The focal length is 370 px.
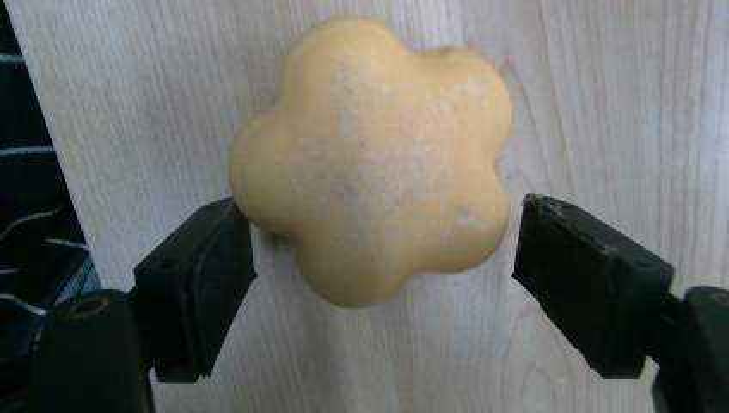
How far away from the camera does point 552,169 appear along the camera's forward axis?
0.379 feet

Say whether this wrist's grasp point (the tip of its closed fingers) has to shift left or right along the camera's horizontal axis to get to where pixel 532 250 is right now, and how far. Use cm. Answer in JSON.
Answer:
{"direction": "right", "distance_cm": 3.2}

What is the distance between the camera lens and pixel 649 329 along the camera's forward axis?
0.07 meters

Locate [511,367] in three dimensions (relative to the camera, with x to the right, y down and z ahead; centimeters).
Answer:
(5.1, 5.4, 12.6)

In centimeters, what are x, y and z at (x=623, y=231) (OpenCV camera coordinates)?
(8.5, 0.8, 12.0)

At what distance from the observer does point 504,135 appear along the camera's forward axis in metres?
0.09

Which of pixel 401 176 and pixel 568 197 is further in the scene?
pixel 568 197

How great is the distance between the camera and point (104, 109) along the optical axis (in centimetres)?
10.4

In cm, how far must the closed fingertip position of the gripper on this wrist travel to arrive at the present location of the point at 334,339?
4.0

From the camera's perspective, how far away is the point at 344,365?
0.12 meters

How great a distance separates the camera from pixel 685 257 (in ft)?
0.41

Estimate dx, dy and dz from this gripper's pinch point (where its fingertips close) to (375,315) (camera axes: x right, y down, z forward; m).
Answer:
(-0.005, 0.026, 0.007)

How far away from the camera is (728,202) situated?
0.397 ft

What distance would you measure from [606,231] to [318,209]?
5.9 cm

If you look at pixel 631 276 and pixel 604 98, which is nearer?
pixel 631 276

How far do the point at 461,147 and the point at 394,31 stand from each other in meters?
0.05

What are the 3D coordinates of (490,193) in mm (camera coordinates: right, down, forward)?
(28, -3, 82)

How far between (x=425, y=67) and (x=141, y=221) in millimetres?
91

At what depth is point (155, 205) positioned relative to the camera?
4.31 inches

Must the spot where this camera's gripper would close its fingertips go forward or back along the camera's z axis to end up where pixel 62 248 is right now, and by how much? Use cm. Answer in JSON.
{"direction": "forward", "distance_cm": 4.2}

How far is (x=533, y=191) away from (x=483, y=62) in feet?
0.17

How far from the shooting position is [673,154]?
0.12 m

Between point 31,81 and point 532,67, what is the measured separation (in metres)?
0.15
